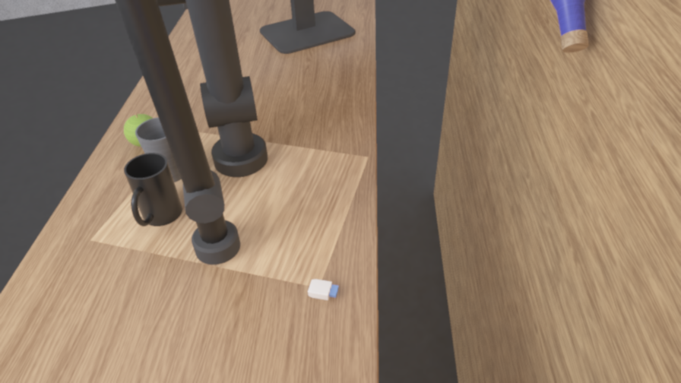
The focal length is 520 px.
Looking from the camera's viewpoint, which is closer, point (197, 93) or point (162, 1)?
point (162, 1)

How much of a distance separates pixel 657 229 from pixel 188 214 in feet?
1.83

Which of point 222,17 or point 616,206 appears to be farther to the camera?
point 222,17

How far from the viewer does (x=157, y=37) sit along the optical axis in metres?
0.56

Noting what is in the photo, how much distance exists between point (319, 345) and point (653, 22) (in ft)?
1.74

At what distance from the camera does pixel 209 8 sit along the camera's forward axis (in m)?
0.70

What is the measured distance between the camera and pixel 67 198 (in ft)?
2.98

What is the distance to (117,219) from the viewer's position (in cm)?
86.6

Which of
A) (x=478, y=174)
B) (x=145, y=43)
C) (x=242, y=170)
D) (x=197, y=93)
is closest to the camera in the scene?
(x=145, y=43)

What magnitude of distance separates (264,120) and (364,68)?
0.30 meters

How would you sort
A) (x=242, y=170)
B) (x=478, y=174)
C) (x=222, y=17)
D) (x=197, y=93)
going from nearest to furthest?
(x=222, y=17) < (x=242, y=170) < (x=197, y=93) < (x=478, y=174)

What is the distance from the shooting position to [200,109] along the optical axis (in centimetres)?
110.9

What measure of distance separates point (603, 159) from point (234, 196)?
0.58 metres

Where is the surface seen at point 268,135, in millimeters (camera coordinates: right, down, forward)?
(-144, -112, 1031)

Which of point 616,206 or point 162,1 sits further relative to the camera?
point 162,1

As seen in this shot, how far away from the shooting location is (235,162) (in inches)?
36.00

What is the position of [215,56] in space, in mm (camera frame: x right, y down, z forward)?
(-186, -201, 768)

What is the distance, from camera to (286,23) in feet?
4.57

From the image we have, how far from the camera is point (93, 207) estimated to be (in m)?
0.89

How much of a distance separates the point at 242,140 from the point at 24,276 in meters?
0.40

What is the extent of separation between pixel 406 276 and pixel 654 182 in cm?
143.9

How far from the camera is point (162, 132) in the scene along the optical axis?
0.92 metres

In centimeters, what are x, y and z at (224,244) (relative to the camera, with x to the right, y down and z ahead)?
(-17.3, 7.9, 76.9)
